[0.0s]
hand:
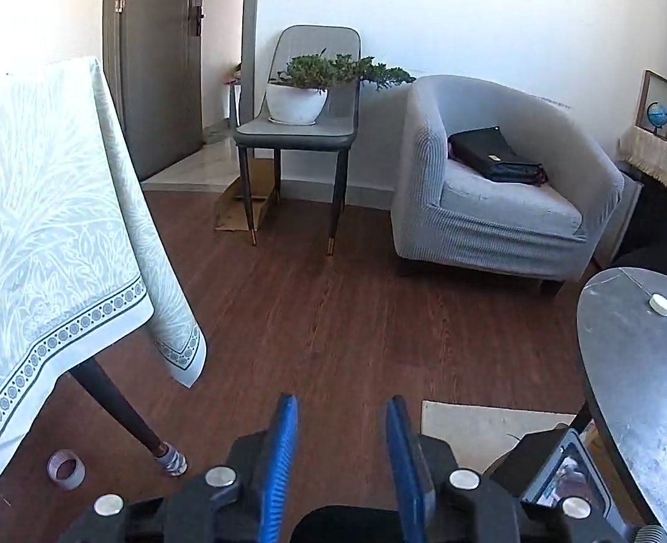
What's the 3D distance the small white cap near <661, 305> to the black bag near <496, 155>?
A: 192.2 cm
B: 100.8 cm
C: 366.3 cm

B

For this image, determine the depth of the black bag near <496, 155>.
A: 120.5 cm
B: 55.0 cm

A

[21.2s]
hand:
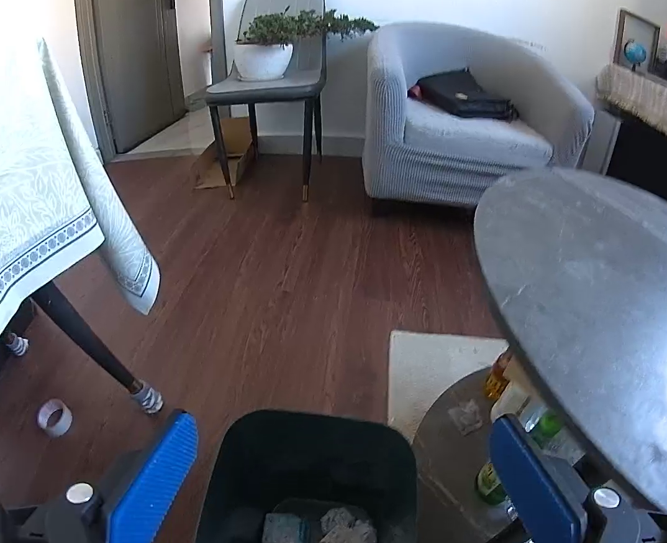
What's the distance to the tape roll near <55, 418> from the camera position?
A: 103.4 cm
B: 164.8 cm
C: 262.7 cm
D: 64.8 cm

D

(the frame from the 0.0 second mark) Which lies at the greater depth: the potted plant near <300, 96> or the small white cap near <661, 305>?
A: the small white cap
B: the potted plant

B

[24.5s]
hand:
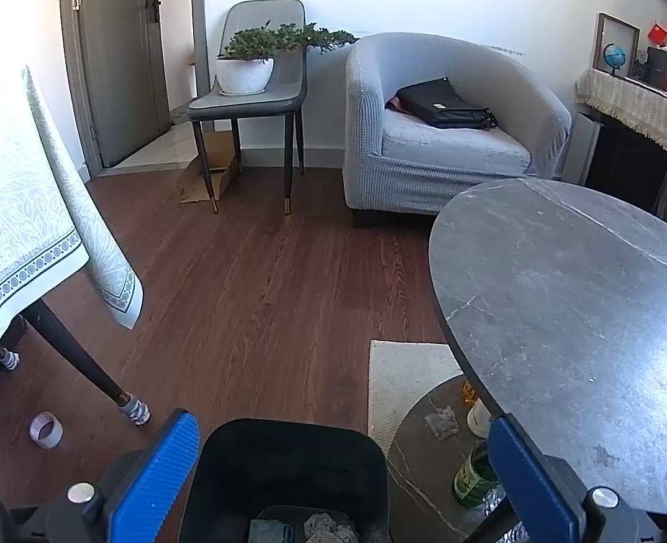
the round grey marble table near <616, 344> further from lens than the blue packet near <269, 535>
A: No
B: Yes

A

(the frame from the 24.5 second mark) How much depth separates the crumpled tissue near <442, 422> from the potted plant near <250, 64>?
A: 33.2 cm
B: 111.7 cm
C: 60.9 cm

C

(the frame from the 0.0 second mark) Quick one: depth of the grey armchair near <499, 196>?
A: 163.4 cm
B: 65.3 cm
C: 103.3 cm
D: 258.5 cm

C

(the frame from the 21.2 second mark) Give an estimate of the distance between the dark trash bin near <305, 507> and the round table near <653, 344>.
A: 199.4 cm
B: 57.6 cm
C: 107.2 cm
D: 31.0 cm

B

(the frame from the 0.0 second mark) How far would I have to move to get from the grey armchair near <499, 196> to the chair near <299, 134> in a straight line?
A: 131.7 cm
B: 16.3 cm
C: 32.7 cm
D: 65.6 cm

D

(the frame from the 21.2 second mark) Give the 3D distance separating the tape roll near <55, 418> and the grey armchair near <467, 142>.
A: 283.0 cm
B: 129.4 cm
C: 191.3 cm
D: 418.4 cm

B

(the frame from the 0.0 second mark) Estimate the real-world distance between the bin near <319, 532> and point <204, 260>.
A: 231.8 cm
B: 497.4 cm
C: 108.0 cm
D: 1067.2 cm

C

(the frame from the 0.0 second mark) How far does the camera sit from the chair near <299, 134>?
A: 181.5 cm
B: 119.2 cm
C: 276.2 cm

B

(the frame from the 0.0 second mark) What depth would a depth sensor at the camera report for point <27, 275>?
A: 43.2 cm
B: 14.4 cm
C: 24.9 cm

C

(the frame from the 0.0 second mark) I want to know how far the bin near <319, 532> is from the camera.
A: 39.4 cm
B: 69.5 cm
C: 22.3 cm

A

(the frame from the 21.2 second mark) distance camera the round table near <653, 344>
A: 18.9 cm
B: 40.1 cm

A

